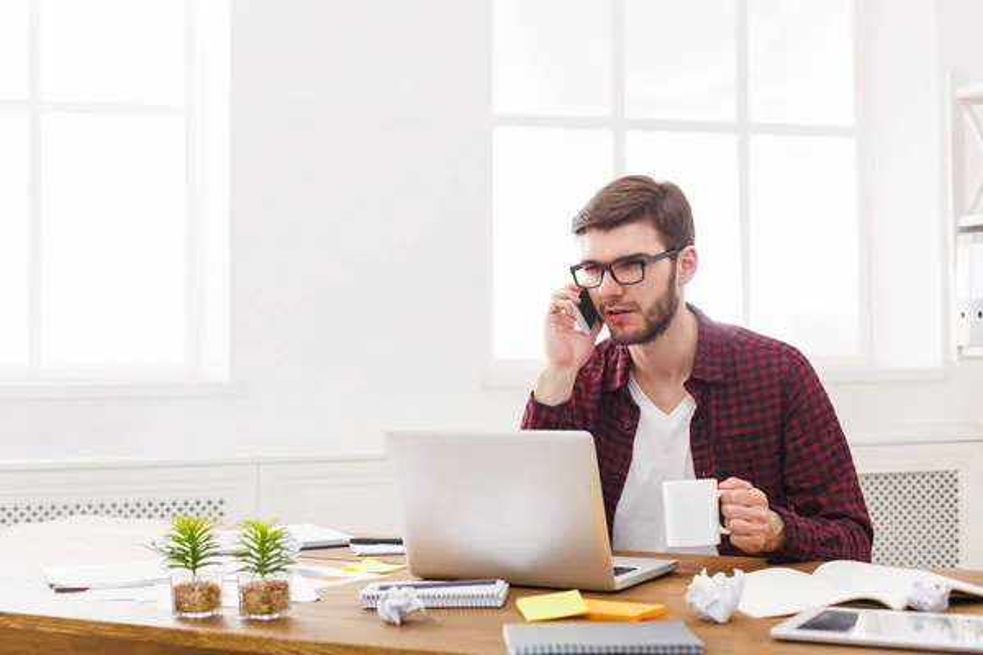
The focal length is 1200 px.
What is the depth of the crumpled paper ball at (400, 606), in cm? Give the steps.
Edge pixels: (378, 616), (417, 594)
True size ≈ 5.7 cm
Apparent size = √((417 − 378)² + (616 − 594)²) = 45 px
Depth = focal length × true size / apparent size = 1200 × 5.7 / 45 = 152.0 cm
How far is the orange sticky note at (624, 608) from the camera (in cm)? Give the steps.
Edge pixels: (587, 608), (664, 614)
True size ≈ 9.9 cm
Apparent size = √((664 − 587)² + (614 − 608)²) = 77 px
Depth = focal length × true size / apparent size = 1200 × 9.9 / 77 = 154.3 cm
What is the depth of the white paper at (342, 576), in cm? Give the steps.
Edge pixels: (295, 566), (382, 577)
True size ≈ 13.6 cm
Apparent size = √((382 − 295)² + (577 − 566)²) = 88 px
Depth = focal length × true size / apparent size = 1200 × 13.6 / 88 = 185.5 cm
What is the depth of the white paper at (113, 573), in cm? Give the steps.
Edge pixels: (45, 579), (167, 572)
True size ≈ 18.9 cm
Apparent size = √((167 − 45)² + (579 − 572)²) = 122 px
Depth = focal length × true size / apparent size = 1200 × 18.9 / 122 = 185.9 cm
